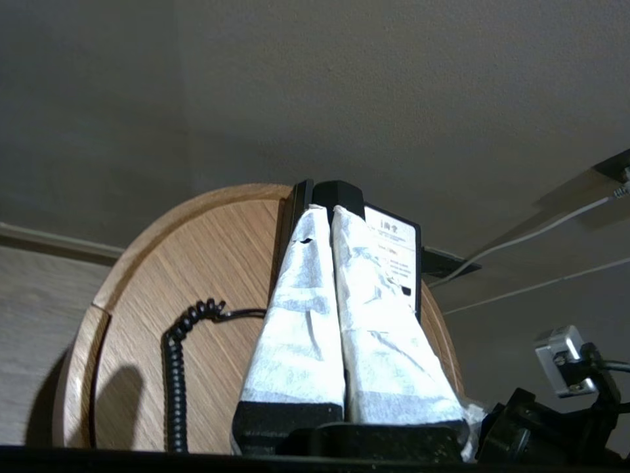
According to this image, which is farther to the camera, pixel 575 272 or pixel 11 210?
pixel 575 272

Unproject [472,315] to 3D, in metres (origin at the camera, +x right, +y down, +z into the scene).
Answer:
(0.433, 0.217, 1.196)

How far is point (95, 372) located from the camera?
0.31 m

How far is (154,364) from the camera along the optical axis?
1.089 feet

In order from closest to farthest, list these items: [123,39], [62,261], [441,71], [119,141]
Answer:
[123,39], [441,71], [119,141], [62,261]

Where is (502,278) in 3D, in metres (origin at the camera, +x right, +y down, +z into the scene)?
(0.396, 0.089, 0.923)

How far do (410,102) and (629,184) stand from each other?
0.31 meters

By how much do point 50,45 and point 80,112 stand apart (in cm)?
9.2

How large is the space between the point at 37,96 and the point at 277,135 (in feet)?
0.85

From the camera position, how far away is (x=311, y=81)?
1.415 ft

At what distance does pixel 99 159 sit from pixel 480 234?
61.0cm

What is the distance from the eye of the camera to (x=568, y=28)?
382mm

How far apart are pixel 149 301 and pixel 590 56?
1.482 ft

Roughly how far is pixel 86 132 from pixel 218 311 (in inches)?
11.49

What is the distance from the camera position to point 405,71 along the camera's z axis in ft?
1.39

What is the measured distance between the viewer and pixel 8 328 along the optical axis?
0.75m

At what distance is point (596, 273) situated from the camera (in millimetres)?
867

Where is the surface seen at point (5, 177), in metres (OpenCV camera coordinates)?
(-0.441, -0.084, 0.587)

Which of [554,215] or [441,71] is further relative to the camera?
[554,215]

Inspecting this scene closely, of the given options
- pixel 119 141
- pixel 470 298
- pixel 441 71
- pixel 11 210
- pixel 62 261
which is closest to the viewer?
pixel 441 71

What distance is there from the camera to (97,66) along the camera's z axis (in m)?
0.40

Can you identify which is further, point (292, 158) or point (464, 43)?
point (292, 158)

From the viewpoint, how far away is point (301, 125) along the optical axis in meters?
0.49
